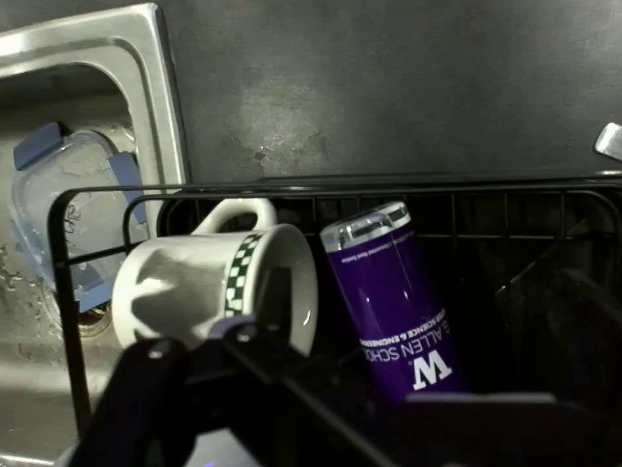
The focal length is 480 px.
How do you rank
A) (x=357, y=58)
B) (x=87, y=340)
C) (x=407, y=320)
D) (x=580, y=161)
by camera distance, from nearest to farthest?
(x=407, y=320) → (x=580, y=161) → (x=357, y=58) → (x=87, y=340)

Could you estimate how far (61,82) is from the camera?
1.456 feet

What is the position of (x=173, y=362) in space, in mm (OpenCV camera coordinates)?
(-29, 27, 102)

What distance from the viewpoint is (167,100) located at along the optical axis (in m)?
0.36

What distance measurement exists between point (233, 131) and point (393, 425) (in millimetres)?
303

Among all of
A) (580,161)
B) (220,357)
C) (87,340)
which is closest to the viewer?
(220,357)

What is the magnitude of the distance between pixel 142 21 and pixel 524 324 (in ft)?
1.11

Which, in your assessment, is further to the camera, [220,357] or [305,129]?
[305,129]

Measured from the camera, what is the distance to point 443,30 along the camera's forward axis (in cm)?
28.9

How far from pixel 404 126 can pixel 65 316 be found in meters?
0.23

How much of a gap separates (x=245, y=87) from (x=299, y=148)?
0.192ft

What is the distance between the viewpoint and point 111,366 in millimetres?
609

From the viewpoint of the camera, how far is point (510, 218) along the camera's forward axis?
0.28 metres

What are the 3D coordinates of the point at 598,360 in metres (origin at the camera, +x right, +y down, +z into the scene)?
(0.081, 0.036, 0.129)

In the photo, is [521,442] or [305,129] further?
[305,129]

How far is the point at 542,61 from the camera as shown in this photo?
10.77 inches

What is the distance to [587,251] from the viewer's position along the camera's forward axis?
260 mm

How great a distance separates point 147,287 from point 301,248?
86 millimetres

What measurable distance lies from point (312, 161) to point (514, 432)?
26.7cm

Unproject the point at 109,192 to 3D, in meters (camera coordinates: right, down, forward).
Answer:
(-0.227, -0.046, 0.550)

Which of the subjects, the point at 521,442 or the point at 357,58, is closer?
the point at 521,442

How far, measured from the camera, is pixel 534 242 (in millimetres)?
272

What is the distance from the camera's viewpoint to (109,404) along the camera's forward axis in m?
0.09
